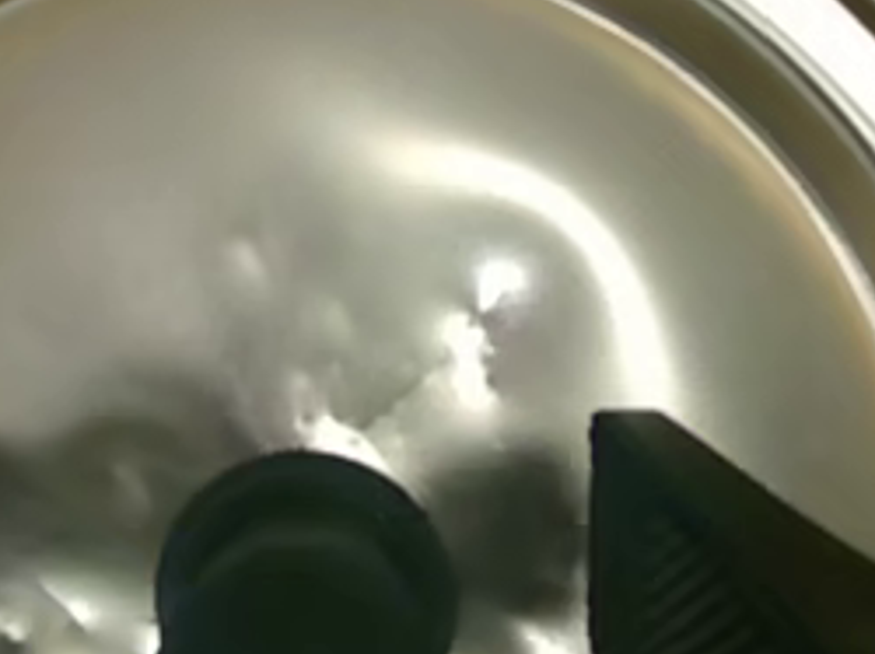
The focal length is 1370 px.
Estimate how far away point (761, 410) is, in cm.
13.8
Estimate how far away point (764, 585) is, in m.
0.080
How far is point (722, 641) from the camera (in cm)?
8.5
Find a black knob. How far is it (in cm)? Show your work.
Location: (302, 638)
Edges: (160, 638), (450, 649)
Size in the image = √((450 − 160)² + (649 − 638)²) = 290 px
Real size ≈ 2.3 cm
Distance from the camera = focal length × real size / size in the image = 1370 × 2.3 / 290 = 10.9 cm
